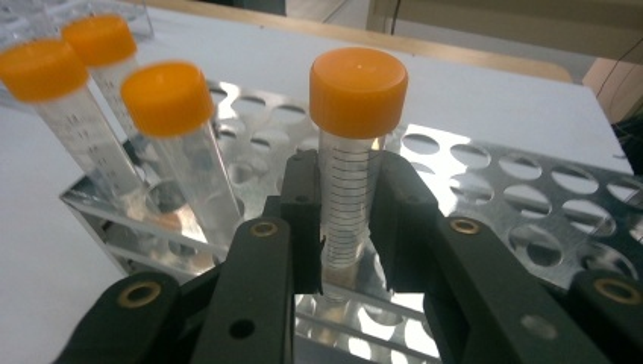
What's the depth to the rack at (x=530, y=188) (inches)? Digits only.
5.6
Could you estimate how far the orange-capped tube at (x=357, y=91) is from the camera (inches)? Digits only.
2.2
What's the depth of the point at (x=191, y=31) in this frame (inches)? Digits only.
16.4
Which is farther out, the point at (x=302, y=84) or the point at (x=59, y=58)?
point at (x=302, y=84)
